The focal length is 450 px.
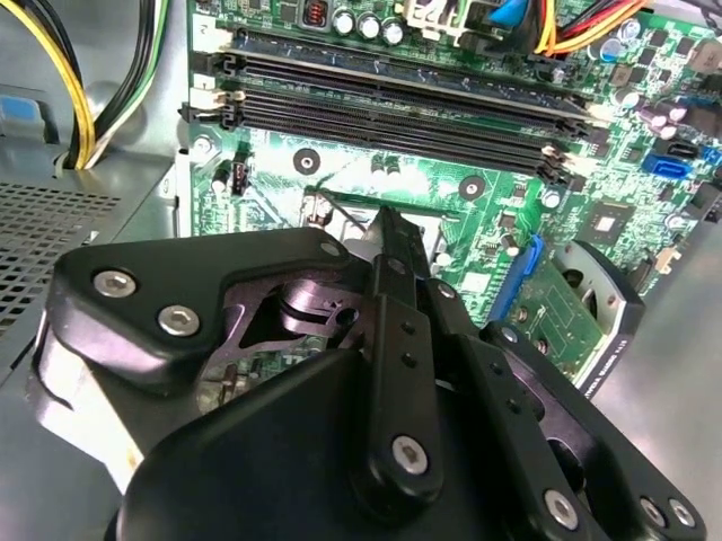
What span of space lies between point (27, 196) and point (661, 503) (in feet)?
0.661

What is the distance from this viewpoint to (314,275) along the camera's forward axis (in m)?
0.109

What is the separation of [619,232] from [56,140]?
266 millimetres

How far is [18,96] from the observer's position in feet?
0.599

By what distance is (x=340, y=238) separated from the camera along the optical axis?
0.211 metres

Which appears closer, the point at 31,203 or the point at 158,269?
the point at 158,269

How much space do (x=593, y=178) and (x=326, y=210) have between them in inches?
4.88

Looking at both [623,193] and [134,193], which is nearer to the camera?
[134,193]

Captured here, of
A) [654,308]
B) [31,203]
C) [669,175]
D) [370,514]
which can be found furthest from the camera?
[654,308]

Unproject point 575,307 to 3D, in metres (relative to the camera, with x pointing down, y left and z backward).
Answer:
(0.016, -0.087, -0.179)

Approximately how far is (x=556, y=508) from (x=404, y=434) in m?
0.025

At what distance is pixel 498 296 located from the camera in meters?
0.241

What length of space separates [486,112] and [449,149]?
0.068 feet

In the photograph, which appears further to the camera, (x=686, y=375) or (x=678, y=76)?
(x=686, y=375)

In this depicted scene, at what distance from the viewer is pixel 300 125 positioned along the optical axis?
181 millimetres

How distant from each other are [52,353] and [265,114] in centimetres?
13.0

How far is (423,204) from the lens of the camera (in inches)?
8.21

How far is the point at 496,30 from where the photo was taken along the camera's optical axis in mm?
157

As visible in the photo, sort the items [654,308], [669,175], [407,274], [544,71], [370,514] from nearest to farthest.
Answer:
[370,514] < [407,274] < [544,71] < [669,175] < [654,308]

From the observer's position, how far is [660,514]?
82 mm

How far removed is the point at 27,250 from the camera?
0.432ft

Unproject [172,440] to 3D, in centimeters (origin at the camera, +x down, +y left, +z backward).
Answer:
(2.3, 2.5, -5.9)

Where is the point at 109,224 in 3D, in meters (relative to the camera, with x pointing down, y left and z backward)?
(-0.014, 0.085, -0.150)
